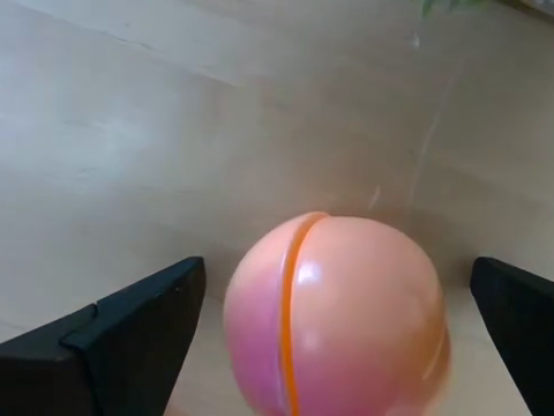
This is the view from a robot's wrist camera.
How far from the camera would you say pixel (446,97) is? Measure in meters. 0.097 meters
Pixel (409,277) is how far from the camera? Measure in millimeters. 79 millimeters
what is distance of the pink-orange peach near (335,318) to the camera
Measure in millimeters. 73 millimeters
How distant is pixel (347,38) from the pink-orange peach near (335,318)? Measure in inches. 2.8 inches
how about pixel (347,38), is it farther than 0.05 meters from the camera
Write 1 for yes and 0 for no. 1
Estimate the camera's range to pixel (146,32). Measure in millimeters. 104 millimeters
